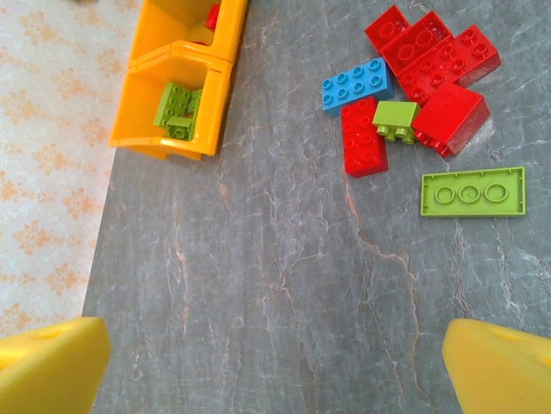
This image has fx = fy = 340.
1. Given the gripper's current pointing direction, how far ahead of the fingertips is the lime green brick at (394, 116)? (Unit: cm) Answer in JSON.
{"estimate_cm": 19.9}
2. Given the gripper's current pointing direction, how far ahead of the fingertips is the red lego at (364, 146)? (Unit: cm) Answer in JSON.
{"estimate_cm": 21.5}
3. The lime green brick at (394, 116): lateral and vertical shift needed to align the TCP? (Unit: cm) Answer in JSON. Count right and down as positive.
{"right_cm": 9.2, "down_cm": -2.2}
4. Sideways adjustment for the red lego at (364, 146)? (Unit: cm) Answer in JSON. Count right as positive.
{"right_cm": 7.5}
